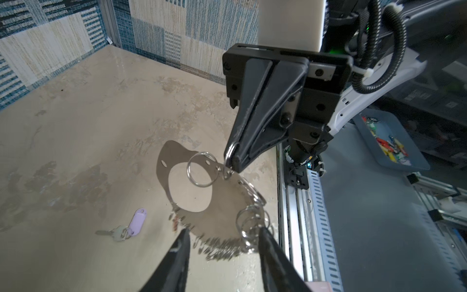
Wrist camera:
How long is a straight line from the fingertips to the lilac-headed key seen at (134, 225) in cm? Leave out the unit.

30.1

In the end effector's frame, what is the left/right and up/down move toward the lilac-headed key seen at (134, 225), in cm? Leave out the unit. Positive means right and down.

(-17.7, 19.1)

